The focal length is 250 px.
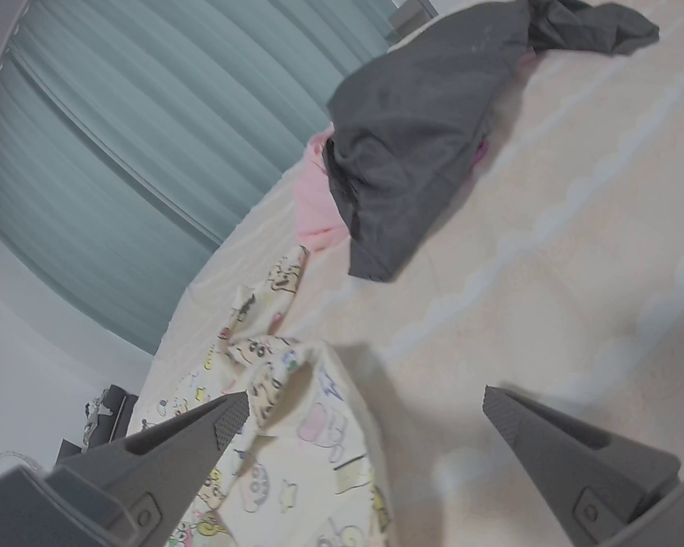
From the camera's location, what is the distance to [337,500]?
10.5 centimetres

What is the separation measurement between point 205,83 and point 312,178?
133.8 centimetres

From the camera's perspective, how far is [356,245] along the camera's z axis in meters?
0.21

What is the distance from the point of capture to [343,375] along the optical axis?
0.14 meters

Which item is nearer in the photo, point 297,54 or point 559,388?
point 559,388

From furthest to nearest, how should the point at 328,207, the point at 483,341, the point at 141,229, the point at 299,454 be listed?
the point at 141,229 → the point at 328,207 → the point at 299,454 → the point at 483,341

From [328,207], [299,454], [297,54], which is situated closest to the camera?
[299,454]

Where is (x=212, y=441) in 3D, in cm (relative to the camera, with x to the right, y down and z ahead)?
(-4.3, 5.5, 6.8)

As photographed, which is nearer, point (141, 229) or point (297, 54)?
point (297, 54)

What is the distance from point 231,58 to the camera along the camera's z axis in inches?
38.47

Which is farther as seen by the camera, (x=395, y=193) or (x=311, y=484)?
(x=395, y=193)

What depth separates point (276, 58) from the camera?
40.07 inches

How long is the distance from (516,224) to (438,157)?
2.92 inches

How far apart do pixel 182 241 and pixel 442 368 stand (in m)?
1.81

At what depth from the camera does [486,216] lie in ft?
0.49

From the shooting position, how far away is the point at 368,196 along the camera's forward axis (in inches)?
9.04

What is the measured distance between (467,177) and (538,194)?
0.07m

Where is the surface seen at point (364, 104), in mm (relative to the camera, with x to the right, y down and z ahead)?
(20, -169, 220)

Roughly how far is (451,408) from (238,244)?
807mm

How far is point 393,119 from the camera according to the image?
0.18m

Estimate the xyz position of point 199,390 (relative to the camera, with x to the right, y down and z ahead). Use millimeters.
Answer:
(-198, 161, 303)

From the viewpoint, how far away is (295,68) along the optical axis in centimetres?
105.9

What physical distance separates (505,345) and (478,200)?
110 mm
